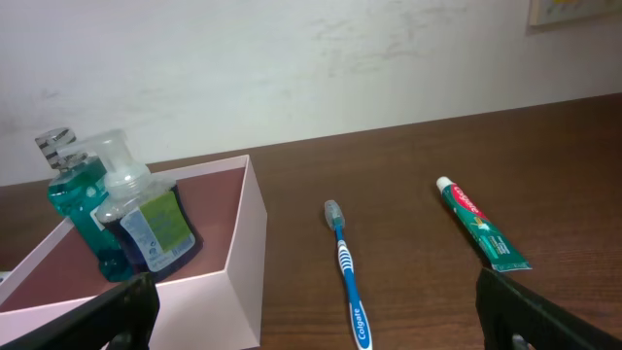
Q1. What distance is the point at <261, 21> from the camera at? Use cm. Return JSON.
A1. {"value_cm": 52.5}

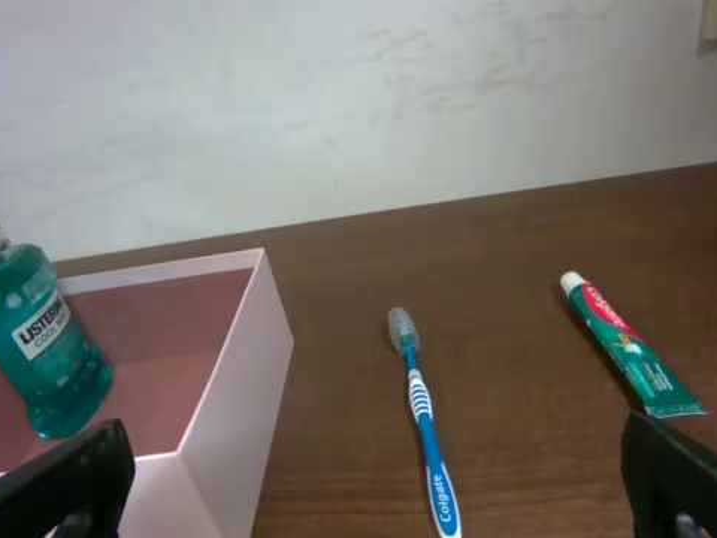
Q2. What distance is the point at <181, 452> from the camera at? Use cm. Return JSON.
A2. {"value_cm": 20.4}

